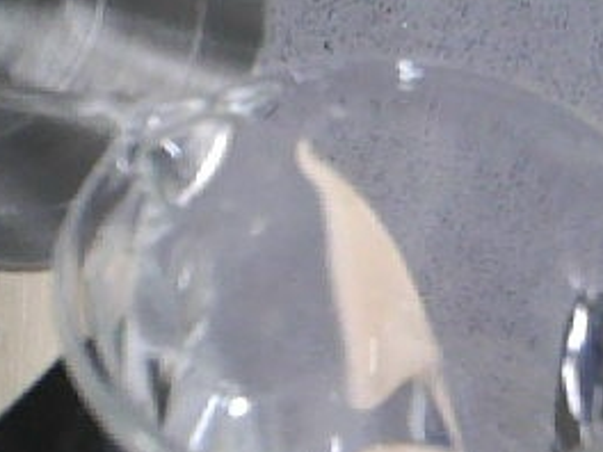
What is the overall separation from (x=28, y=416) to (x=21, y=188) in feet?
0.103

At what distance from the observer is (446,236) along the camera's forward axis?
10.0cm

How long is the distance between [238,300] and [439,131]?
0.077 ft

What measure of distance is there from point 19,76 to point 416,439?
0.057 meters

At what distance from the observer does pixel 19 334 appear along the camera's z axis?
0.280m

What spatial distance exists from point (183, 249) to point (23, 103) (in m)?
0.037

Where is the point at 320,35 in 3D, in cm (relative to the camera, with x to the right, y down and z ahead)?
(0.6, -6.0, 35.0)

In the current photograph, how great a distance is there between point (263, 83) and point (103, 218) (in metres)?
0.017

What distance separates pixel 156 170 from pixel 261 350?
21 millimetres

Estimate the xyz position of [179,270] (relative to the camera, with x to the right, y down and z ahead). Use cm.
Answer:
(-1.0, 0.4, 9.7)

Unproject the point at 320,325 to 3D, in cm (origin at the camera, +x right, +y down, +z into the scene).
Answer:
(0.2, 0.9, 10.4)

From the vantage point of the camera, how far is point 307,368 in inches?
4.17

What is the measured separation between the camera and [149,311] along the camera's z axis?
3.88 inches

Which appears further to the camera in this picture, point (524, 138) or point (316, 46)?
point (316, 46)

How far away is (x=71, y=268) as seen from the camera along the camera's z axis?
0.094 m

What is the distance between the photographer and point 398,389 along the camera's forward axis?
0.109m

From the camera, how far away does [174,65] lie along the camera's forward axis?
119mm

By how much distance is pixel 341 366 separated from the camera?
0.107 meters

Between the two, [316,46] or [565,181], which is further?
[316,46]

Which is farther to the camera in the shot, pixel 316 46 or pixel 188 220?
pixel 316 46

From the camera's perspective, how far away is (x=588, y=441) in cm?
11.0
